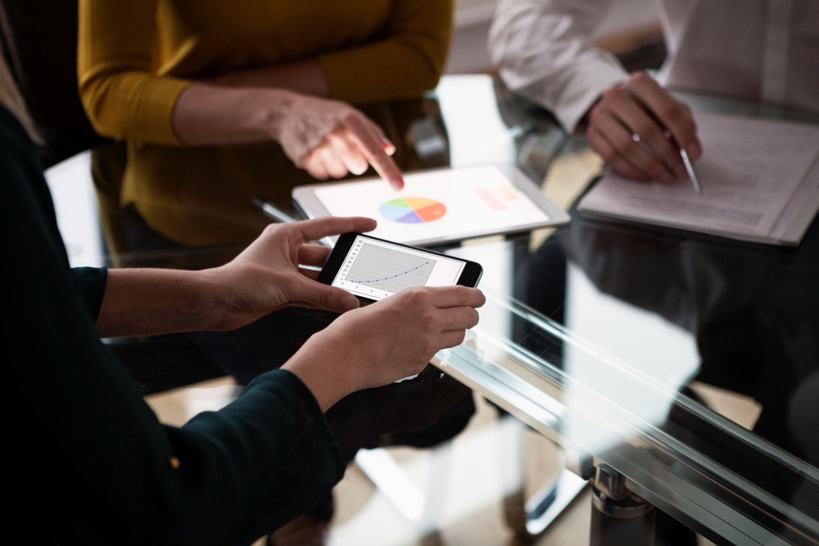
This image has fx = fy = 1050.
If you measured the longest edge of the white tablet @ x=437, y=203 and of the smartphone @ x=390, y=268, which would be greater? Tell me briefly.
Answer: The white tablet, in real size.
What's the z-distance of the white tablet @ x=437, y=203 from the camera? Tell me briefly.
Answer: 90.8 cm from the camera.
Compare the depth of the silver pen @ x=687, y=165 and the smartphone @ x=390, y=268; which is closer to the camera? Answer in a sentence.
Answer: The nearer one is the smartphone.
